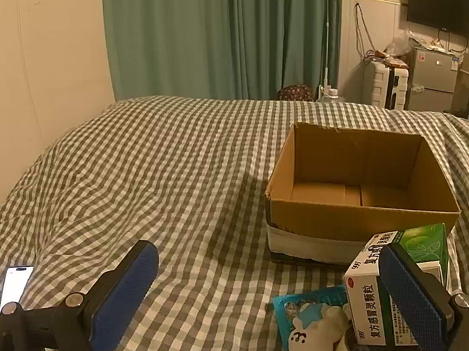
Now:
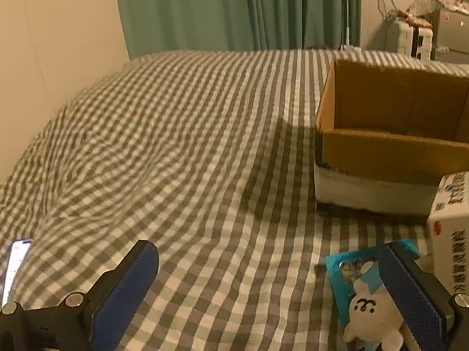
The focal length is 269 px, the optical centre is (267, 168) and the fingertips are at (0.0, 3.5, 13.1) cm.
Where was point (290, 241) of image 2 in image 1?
[246, 284]
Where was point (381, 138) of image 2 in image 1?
[320, 205]
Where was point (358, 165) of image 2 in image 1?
[301, 225]
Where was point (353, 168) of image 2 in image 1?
[297, 227]
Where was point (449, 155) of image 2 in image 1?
[382, 217]
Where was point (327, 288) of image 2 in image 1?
[273, 322]
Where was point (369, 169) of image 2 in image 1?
[310, 229]
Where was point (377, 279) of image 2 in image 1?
[310, 316]
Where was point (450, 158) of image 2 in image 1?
[383, 220]
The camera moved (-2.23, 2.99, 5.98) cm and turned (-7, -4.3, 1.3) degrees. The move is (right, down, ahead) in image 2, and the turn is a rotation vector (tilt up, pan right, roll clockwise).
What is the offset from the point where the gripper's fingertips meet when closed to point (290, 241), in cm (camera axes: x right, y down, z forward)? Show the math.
Match in image 1: (246, 284)
Lens distortion: too large to triangulate
Estimated depth ≈ 25.5 cm
Right of the camera ≈ 2.2 cm
Down from the camera ≈ 7.2 cm
From the fingertips = (right, down, depth) − fingertips = (2.2, 7.2, 25.5) − (0.0, 3.5, 13.1) = (2.2, 3.7, 12.4) cm
Would closing now pinch that exact spot? no
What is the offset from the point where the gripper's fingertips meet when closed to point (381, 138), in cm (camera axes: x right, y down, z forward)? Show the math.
Match in image 1: (320, 205)
Lens distortion: too large to triangulate
Estimated depth ≈ 23.0 cm
Right of the camera ≈ 10.4 cm
Down from the camera ≈ -2.7 cm
From the fingertips = (right, down, depth) − fingertips = (10.4, -2.7, 23.0) − (0.0, 3.5, 13.1) = (10.4, -6.2, 9.9) cm
Would closing now pinch that exact spot? no
